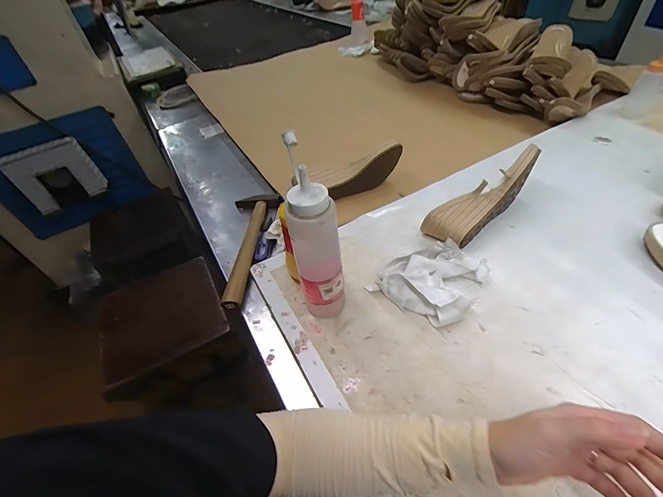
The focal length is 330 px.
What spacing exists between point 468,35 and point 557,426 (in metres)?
0.963

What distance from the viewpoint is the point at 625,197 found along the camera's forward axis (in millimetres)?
572

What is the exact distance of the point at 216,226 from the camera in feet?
2.184

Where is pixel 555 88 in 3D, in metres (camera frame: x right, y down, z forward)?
(0.531, -0.380, 0.788)

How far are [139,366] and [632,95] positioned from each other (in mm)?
1275

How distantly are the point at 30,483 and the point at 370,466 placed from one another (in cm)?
23.8

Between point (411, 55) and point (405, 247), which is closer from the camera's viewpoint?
point (405, 247)

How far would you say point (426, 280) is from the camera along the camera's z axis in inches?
18.94

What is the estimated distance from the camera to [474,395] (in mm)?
377

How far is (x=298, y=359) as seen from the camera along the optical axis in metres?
0.431

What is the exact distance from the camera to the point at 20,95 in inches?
39.96

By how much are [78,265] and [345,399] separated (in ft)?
4.026

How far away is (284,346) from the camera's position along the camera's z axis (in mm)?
477

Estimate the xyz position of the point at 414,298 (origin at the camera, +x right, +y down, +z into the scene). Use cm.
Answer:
(11.6, 7.1, 46.6)

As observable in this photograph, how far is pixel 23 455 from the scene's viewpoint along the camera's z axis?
147 millimetres

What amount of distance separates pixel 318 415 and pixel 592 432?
0.223 meters

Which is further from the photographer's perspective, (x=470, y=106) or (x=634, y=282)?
(x=470, y=106)

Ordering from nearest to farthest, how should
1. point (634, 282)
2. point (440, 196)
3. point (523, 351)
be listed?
point (523, 351), point (634, 282), point (440, 196)

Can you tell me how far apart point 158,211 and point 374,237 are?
110.0 cm

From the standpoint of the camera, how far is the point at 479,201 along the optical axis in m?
0.542

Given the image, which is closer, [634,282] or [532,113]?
[634,282]

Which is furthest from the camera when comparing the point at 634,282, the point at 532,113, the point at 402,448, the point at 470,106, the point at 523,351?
the point at 470,106

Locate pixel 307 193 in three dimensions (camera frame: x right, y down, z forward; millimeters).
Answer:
(-26, -58, 355)
